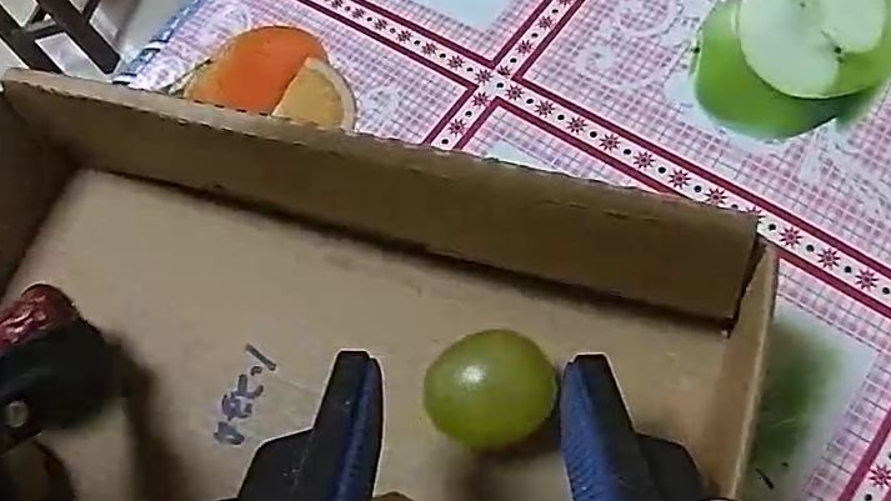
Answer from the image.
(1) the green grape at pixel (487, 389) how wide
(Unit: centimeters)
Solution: 2.3cm
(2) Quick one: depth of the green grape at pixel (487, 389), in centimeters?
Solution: 13.0cm
